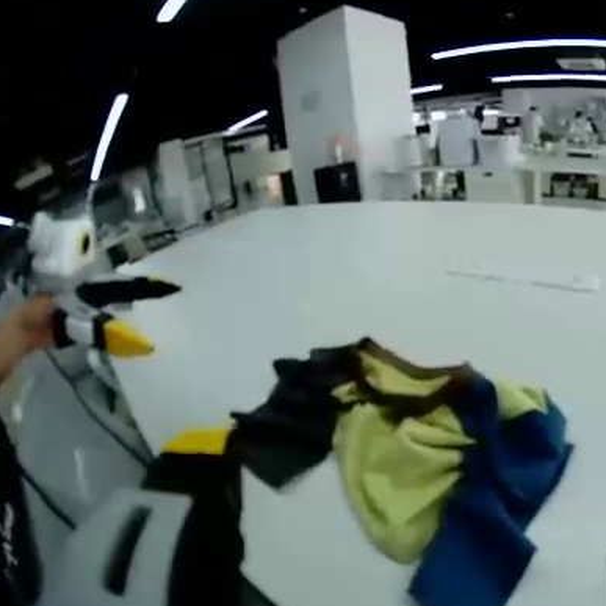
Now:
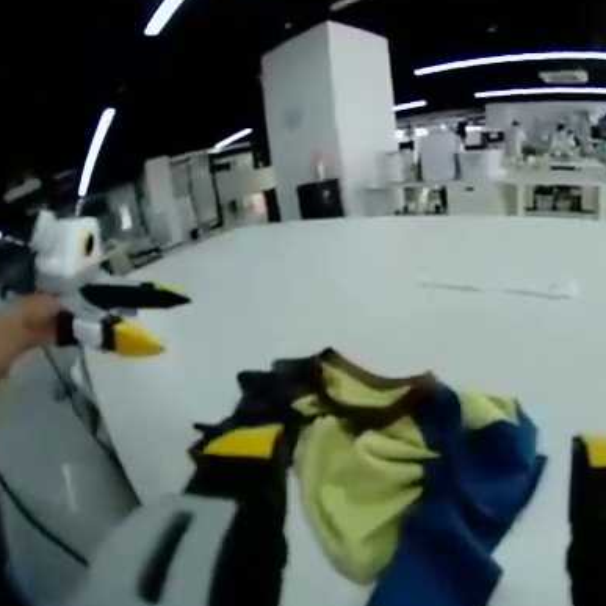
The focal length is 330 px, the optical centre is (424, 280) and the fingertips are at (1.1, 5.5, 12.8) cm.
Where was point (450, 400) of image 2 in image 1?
[487, 390]
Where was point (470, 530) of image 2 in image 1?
[507, 512]
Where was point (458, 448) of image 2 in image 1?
[495, 436]
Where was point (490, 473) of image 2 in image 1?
[523, 459]
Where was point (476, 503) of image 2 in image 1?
[511, 487]
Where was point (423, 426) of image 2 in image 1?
[460, 415]
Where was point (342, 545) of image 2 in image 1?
[386, 527]
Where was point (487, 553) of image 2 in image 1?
[521, 532]
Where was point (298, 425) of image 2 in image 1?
[336, 412]
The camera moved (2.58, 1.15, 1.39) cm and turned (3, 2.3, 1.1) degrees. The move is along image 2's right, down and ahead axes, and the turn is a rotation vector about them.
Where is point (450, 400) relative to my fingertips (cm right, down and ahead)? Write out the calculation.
In image 1: (487, 390)
Lens distortion: too large to triangulate
Depth ≈ 26.9 cm
Right of the camera ≈ 2.2 cm
Down from the camera ≈ 10.2 cm
From the fingertips = (right, down, depth) − fingertips = (2.2, 10.2, 26.9) − (1.1, 5.5, 12.8) = (1.1, 4.7, 14.1) cm
Between the fingers? no
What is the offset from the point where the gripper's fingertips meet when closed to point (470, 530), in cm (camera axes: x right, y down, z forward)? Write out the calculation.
In image 1: (507, 512)
Lens distortion: too large to triangulate
Depth ≈ 17.5 cm
Right of the camera ≈ 3.1 cm
Down from the camera ≈ 16.9 cm
From the fingertips = (right, down, depth) − fingertips = (3.1, 16.9, 17.5) − (1.1, 5.5, 12.8) = (2.0, 11.4, 4.7) cm
Between the fingers? no
